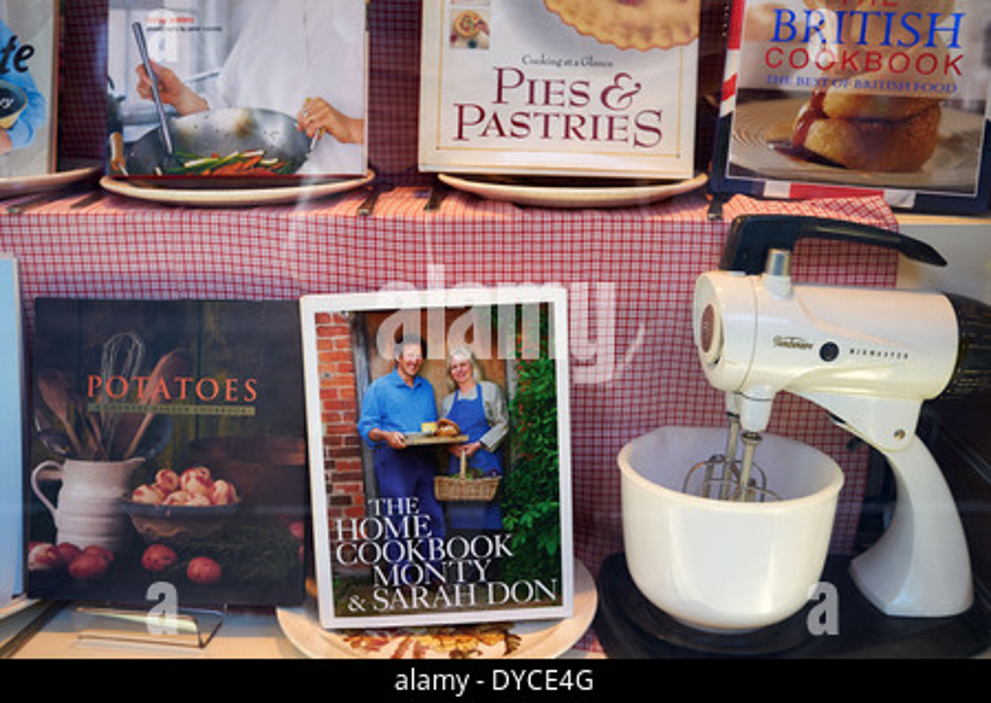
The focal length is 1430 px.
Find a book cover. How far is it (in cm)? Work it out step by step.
Position in the image: (439, 457)
Opposite edges: (430, 294), (448, 620)
Span in pixels = sqrt((448 - 430)^2 + (620 - 294)^2) = 326 px
True span ≈ 28.8 cm
Distance = focal length * true span / span in pixels = 1430 * 28.8 / 326 = 126.3 cm
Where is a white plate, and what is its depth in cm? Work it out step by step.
Position in the image: (421, 637)
Opposite edges: (289, 640), (589, 626)
Span in pixels = sqrt((589 - 289)^2 + (640 - 626)^2) = 300 px
True span ≈ 26.0 cm
Distance = focal length * true span / span in pixels = 1430 * 26.0 / 300 = 123.9 cm
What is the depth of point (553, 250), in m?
1.277
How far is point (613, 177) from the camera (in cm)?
128.5
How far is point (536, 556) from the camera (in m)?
1.264
